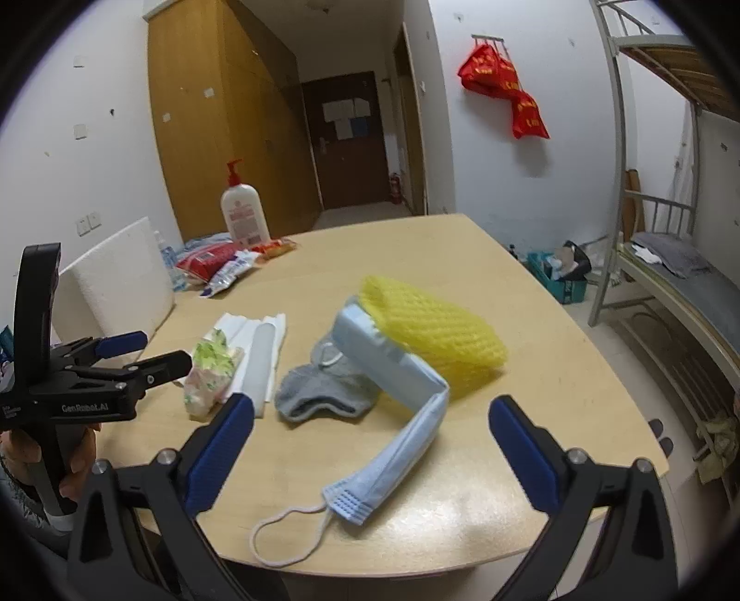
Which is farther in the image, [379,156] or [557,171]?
[379,156]

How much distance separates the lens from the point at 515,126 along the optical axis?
1189 millimetres

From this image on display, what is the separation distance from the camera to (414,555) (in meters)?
0.11

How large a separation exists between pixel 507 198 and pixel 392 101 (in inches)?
105.64

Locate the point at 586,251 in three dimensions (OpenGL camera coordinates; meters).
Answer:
(1.429, 0.419, -1.445)

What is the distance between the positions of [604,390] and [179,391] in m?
0.40

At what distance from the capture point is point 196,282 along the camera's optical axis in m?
0.46

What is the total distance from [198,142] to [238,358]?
184.8 centimetres

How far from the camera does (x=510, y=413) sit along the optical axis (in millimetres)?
88

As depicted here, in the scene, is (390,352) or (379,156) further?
(379,156)

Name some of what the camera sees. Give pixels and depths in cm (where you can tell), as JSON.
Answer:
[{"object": "mask", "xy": [393, 393], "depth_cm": 18.8}, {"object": "net", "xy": [430, 328]}]

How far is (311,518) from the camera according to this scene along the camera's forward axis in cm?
13.5

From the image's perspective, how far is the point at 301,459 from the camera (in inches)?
6.73

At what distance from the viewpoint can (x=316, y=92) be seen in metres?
3.06

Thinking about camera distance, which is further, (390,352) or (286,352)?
(286,352)

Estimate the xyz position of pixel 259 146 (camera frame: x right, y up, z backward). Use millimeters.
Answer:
(-856, 1294, -1776)

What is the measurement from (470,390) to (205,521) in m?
0.22

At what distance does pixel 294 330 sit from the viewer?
0.30 meters
